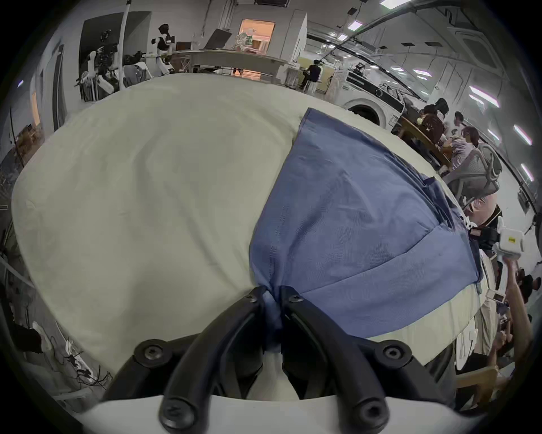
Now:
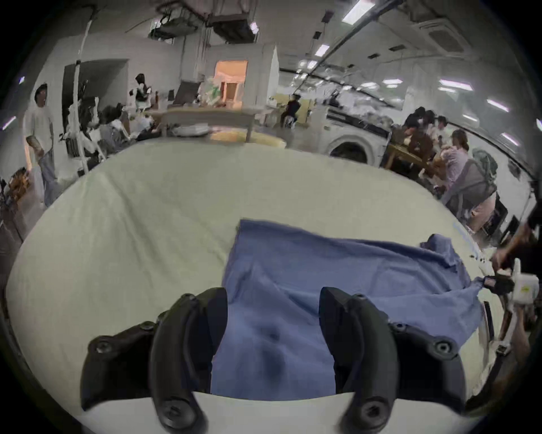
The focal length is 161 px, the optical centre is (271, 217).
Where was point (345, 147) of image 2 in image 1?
[361, 108]
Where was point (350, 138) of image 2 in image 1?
[366, 101]
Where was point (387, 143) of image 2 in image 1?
[399, 116]
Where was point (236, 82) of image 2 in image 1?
[261, 41]
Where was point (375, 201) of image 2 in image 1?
[376, 137]
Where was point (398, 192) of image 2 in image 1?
[400, 147]
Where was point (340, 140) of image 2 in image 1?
[356, 101]
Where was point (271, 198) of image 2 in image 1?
[294, 105]
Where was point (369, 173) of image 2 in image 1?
[377, 129]
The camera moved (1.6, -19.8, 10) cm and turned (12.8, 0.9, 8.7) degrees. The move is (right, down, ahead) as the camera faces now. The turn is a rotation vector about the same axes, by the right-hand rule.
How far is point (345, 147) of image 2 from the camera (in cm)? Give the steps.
Match in image 1: (361, 108)
Lens distortion: too large to triangulate
Estimated depth ≈ 108.5 cm
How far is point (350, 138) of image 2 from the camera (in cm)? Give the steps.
Match in image 1: (366, 101)
Lens distortion: too large to triangulate
Estimated depth ≈ 101.6 cm
